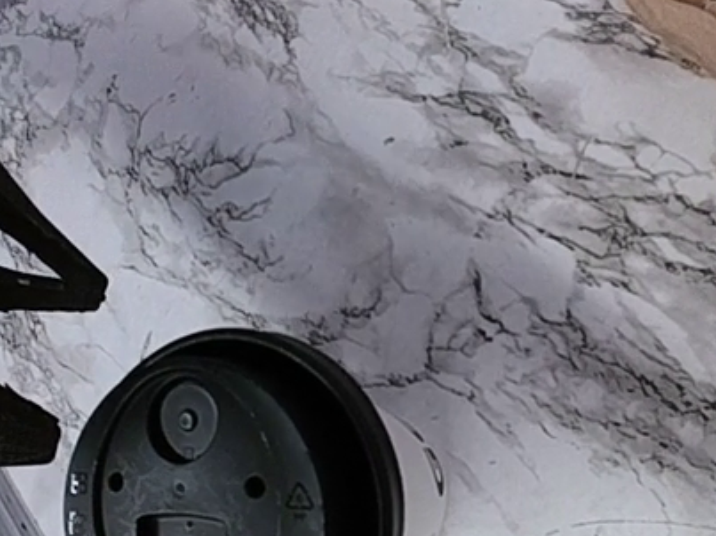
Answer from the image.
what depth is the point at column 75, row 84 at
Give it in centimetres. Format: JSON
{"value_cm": 38.6}
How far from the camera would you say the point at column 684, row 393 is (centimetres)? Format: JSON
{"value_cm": 19.7}
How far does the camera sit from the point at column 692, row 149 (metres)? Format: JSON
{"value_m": 0.221}
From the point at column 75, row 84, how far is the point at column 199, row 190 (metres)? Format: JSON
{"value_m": 0.166}
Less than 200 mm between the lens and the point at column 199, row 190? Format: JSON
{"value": false}
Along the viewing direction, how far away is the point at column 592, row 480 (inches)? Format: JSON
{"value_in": 7.9}
